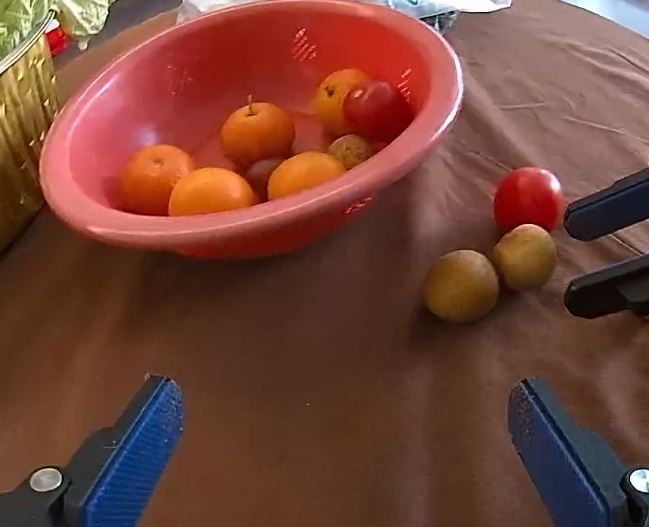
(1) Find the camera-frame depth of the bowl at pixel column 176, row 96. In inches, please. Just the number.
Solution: 10.0
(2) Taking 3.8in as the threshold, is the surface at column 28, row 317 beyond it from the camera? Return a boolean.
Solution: true
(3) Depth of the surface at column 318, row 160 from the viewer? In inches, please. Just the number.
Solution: 7.5
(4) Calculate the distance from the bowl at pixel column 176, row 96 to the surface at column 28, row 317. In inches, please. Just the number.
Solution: 5.9
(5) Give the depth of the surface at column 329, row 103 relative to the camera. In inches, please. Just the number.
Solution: 8.9
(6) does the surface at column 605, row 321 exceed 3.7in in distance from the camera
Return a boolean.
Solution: true
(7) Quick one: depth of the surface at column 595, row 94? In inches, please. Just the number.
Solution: 10.1
